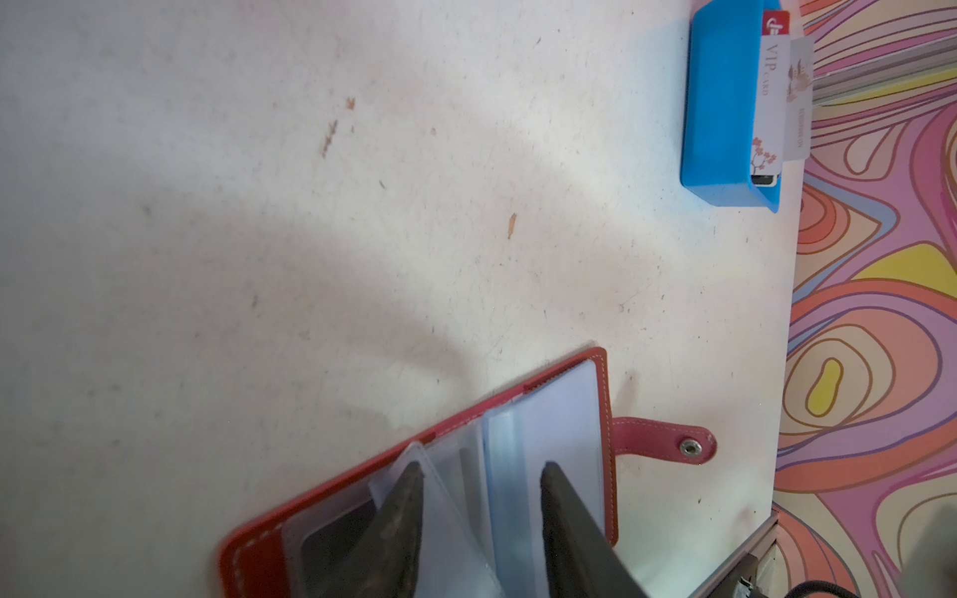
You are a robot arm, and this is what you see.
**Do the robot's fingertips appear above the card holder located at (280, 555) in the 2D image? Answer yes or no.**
Yes.

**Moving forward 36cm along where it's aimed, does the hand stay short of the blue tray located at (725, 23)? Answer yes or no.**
No.

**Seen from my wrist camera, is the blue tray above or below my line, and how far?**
Up: 13.6cm.

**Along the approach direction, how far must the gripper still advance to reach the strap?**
Approximately 6.3cm.

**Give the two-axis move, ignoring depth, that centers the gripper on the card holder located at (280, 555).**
Left: 5.0cm; down: 0.4cm.

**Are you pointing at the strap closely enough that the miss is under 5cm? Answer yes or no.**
No.

